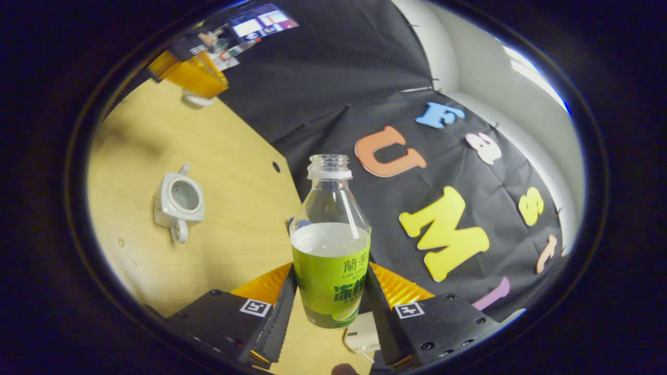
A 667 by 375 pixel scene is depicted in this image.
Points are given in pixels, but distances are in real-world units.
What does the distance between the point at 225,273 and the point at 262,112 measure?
3.116 ft

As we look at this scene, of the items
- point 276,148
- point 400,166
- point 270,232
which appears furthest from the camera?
point 276,148

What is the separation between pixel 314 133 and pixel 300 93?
29.8cm

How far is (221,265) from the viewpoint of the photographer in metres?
0.202

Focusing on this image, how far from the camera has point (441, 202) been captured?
1.973ft

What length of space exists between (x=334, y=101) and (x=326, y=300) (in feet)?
3.673

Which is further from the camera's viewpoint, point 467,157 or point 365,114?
point 365,114

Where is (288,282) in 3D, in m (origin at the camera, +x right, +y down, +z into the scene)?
(-0.033, 0.072, 0.099)

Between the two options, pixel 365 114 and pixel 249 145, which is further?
pixel 365 114

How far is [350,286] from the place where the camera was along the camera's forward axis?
10.2 cm

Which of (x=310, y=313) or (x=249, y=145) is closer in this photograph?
(x=310, y=313)

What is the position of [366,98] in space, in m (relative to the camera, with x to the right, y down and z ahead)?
(0.216, -0.743, 0.996)

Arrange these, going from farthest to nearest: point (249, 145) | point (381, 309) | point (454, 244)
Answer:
point (249, 145) > point (454, 244) > point (381, 309)

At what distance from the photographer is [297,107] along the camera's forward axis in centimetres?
86.9

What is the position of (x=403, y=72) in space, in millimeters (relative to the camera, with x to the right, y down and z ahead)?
(540, -1066, 921)

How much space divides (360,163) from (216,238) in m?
0.690

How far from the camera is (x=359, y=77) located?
0.837 metres

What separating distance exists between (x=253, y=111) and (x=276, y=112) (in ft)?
0.491

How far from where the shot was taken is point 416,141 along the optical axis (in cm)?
80.8

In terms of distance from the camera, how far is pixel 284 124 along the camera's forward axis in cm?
91.7

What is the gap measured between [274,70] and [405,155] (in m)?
1.019

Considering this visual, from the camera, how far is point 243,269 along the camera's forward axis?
0.798 feet

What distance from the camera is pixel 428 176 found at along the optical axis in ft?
2.238
